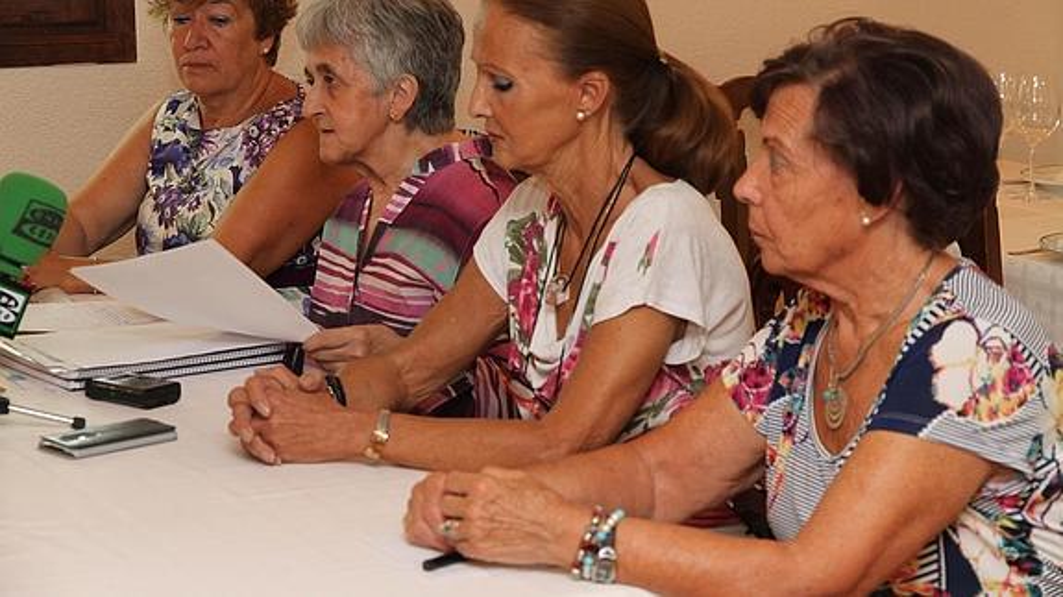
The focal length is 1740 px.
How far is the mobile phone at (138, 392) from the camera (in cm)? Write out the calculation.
Opposite edges: (84, 383), (180, 397)
Real span across the line of sight ≈ 12.3 cm
Span in the image = √((180 − 84)² + (397 − 383)²) = 97 px
Depth = focal length × real span / span in the image = 1740 × 12.3 / 97 = 220.6 cm
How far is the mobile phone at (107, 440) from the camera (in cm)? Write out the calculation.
Opposite edges: (43, 449), (172, 424)
Real span across the line of sight ≈ 15.3 cm
Span in the image = √((172 − 43)² + (449 − 424)²) = 131 px
Depth = focal length × real span / span in the image = 1740 × 15.3 / 131 = 203.2 cm
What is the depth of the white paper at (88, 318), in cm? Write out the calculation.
Opposite edges: (19, 329), (160, 320)
Real span across the line of sight ≈ 21.8 cm
Span in the image = √((160 − 19)² + (329 − 320)²) = 141 px
Depth = focal length × real span / span in the image = 1740 × 21.8 / 141 = 269.0 cm
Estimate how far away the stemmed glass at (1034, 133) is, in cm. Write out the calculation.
Opposite edges: (1025, 75), (1032, 198)
Real span across the line of sight ≈ 25.9 cm
Span in the image = √((1032 − 1025)² + (198 − 75)²) = 123 px
Depth = focal length × real span / span in the image = 1740 × 25.9 / 123 = 366.4 cm
